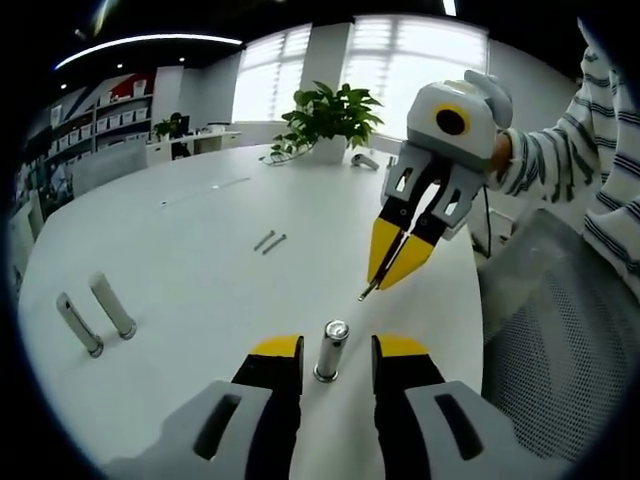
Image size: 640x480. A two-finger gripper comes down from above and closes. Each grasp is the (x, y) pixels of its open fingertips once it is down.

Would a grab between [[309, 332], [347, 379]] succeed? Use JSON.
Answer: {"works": true}

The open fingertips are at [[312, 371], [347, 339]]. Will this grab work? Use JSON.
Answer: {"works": true}

